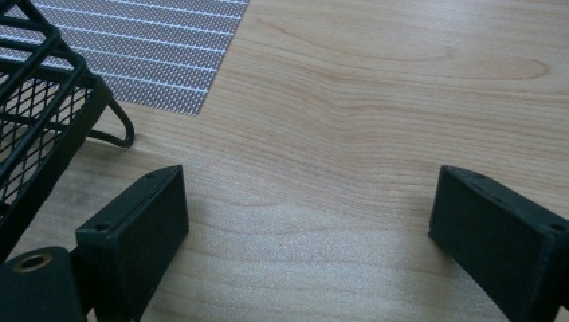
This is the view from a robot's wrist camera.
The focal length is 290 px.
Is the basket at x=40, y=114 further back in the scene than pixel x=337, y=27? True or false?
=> false
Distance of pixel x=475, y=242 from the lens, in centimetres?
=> 7.1 cm
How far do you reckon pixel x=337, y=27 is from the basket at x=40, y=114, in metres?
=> 0.130 m
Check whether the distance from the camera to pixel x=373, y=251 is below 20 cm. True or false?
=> true
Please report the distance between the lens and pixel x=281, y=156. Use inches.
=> 4.5 in
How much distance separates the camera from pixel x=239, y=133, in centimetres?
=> 11.9 cm
